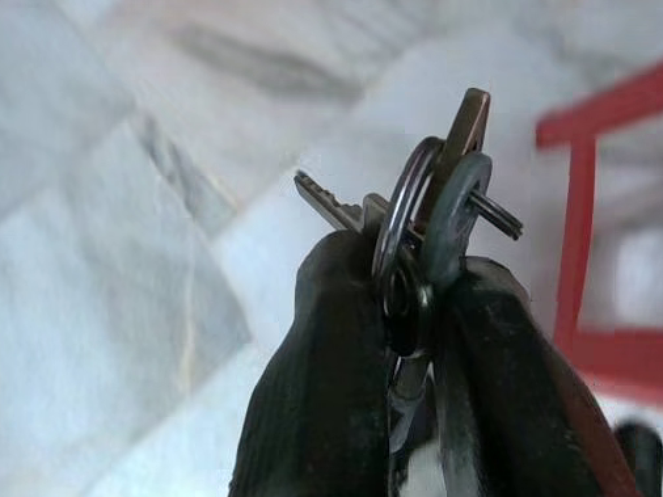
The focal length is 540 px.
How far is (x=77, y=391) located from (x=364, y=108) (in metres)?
0.502

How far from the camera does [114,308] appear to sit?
68.2 centimetres

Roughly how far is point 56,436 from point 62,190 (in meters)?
0.303

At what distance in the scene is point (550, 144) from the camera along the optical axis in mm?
638

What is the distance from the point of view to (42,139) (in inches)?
27.61

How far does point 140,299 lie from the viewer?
68.0cm

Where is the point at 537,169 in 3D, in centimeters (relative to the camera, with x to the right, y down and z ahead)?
(26.4, -10.1, 66.4)

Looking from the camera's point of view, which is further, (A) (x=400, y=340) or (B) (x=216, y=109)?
(B) (x=216, y=109)

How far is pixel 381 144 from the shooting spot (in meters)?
0.675

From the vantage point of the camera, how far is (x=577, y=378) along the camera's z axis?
0.064 meters

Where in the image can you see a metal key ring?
[417, 232]

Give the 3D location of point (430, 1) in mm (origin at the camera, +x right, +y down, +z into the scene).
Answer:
(130, -325, 687)

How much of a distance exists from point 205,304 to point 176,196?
0.466 ft

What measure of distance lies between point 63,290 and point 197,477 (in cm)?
28.5

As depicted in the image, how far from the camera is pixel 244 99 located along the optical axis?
688 millimetres

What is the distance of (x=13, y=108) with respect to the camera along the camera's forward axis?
2.323 ft

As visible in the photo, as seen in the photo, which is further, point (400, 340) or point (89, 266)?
point (89, 266)

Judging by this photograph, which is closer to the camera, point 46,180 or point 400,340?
point 400,340
